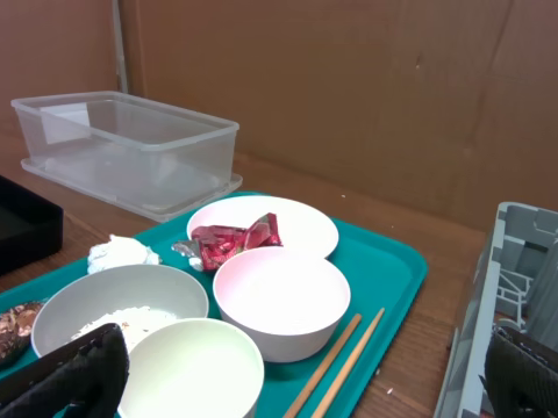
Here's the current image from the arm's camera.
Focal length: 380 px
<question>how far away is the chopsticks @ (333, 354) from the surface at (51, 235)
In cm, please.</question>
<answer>32.4 centimetres.</answer>
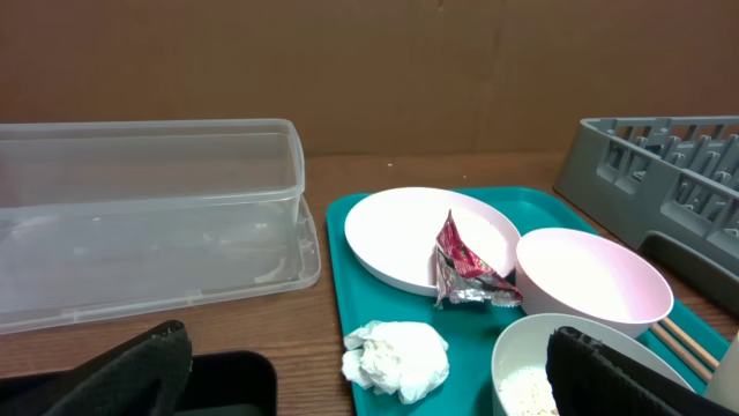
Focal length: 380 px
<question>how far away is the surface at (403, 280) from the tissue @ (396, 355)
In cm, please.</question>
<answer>9.7 centimetres.</answer>
